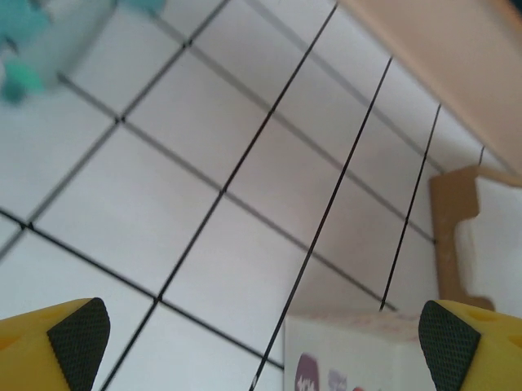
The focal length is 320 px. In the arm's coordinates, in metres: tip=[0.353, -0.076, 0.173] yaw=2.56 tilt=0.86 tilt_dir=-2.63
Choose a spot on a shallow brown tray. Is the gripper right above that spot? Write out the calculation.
Shallow brown tray: pixel (453, 189)
Where the gripper would land: (156, 298)
Gap right in the picture ≈ 0.317 m
Gap up in the picture ≈ 0.117 m
Picture right, in the arm's axes = (cos(yaw), sin(yaw)) = (cos(2.56), sin(2.56)) = (-0.836, 0.549)
Picture up, in the arm's axes = (-sin(yaw), cos(yaw)) = (-0.549, -0.836)
Move = gap right * picture right + gap up * picture up = 0.317 * (-0.836, 0.549) + 0.117 * (-0.549, -0.836) = (-0.329, 0.076) m
New position = tip + move = (0.353, -0.076) + (-0.329, 0.076) = (0.024, 0.000) m
Distance to move = sqrt((-0.329)^2 + 0.076^2) = 0.338 m
Lined up (within 0.02 m)? 0.338 >= 0.02, so no
